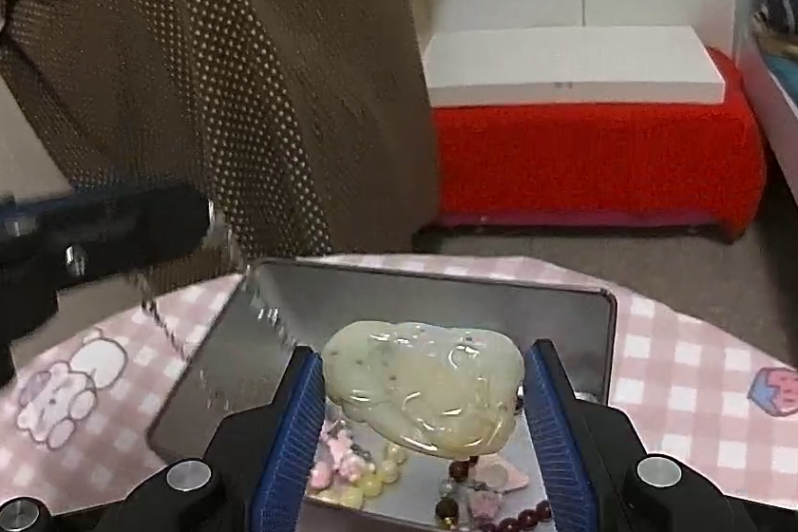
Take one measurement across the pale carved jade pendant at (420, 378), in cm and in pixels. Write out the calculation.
Physical span ≈ 2.8 cm
Edge pixels: (413, 451), (426, 323)
Apparent span = √((426 − 413)² + (451 − 323)²) = 129 px
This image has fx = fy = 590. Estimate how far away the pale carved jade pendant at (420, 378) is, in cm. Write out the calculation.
Depth = focal length × physical span / apparent span = 590 × 2.8 / 129 = 12.8 cm
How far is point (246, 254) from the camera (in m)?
0.792
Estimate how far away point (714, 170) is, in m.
1.112
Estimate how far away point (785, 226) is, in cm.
123.1
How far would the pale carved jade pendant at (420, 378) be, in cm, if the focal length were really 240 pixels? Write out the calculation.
Depth = focal length × physical span / apparent span = 240 × 2.8 / 129 = 5.2 cm
